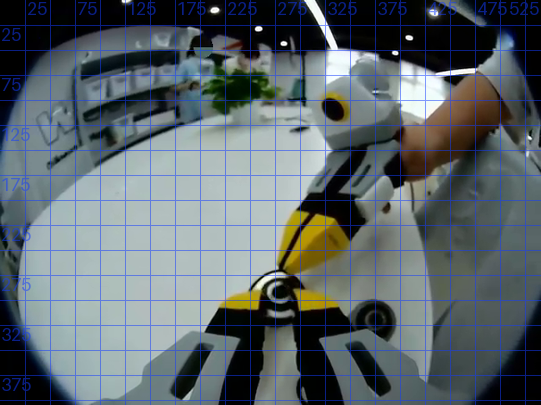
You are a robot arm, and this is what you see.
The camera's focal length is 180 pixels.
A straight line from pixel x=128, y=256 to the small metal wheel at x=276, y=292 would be 19.3 cm long.
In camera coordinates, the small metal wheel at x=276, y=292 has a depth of 12.7 cm.
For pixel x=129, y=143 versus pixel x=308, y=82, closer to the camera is pixel x=129, y=143.
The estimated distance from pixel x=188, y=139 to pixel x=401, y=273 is 77.3 cm.
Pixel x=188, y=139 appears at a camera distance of 63.9 cm.
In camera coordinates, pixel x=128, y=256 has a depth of 16.9 cm.
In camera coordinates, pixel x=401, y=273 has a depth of 14.8 cm.
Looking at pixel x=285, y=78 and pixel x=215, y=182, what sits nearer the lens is pixel x=215, y=182.
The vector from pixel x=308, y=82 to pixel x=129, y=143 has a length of 420.4 cm.
